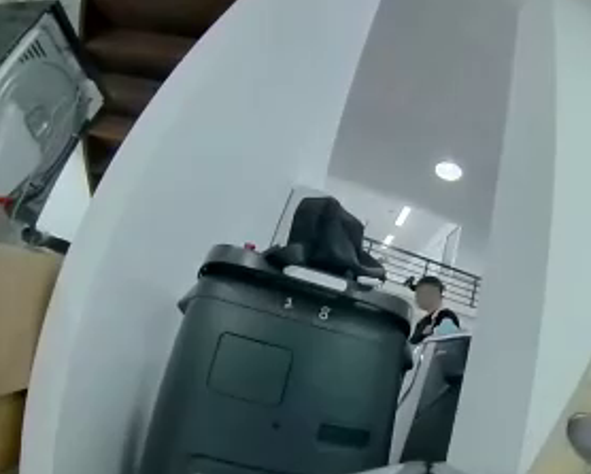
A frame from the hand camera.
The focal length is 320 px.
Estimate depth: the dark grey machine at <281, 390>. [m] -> ~0.623 m
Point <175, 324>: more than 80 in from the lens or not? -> no
